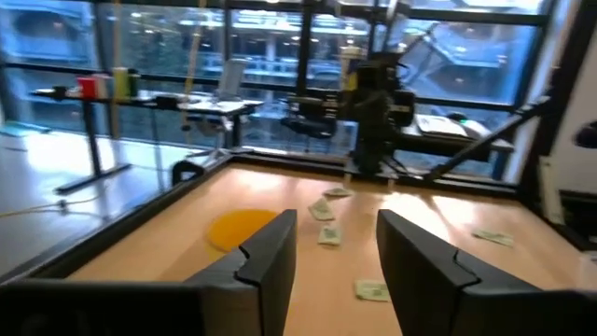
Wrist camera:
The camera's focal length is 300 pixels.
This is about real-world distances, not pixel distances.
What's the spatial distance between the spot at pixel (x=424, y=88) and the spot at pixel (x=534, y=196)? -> 2.56m
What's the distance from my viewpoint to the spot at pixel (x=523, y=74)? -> 2.83m
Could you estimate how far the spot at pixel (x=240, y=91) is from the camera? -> 2.83m
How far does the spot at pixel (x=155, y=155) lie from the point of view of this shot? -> 2.99m
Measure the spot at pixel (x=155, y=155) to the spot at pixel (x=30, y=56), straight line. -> 1.91m
